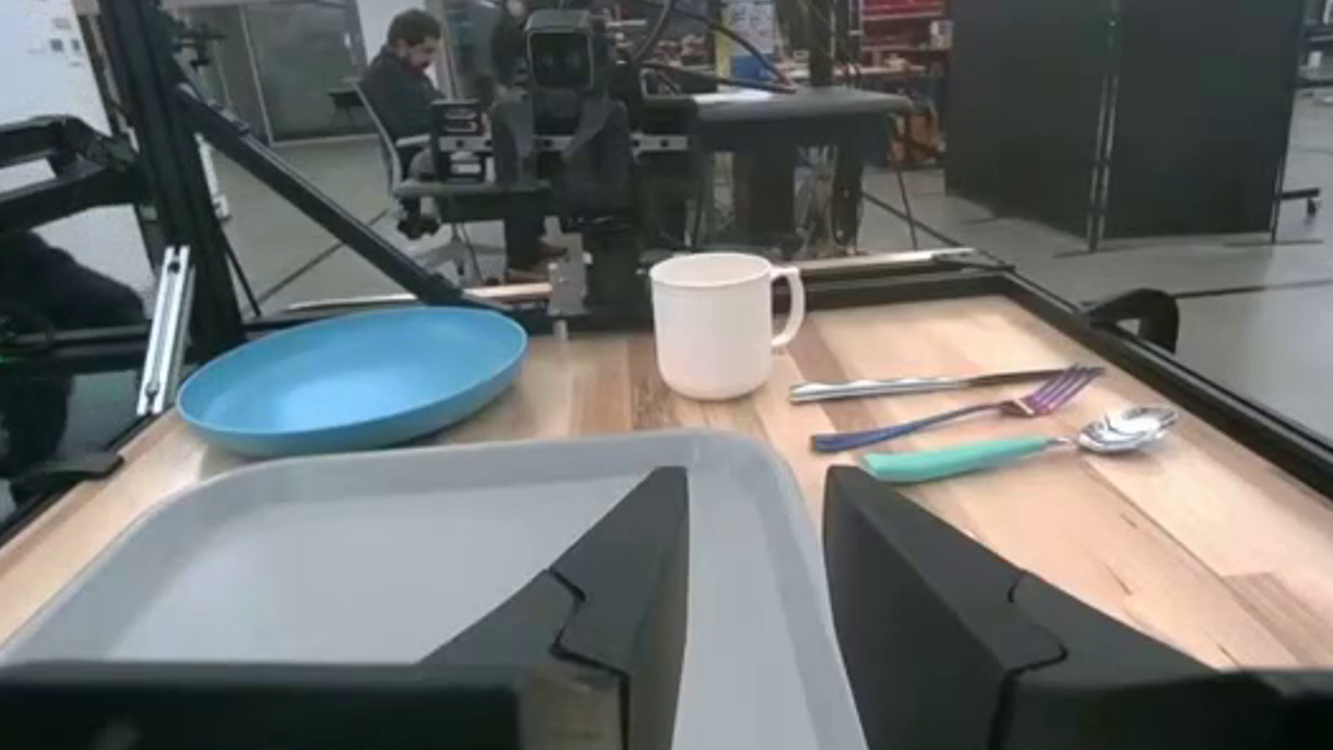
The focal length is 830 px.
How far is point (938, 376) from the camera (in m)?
0.614
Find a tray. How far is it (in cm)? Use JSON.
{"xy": [323, 561], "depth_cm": 43.3}
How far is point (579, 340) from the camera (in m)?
0.740
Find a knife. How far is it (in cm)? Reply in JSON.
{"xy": [812, 391], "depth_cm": 58.8}
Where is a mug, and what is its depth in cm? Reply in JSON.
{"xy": [710, 287], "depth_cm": 56.0}
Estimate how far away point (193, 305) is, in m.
0.722
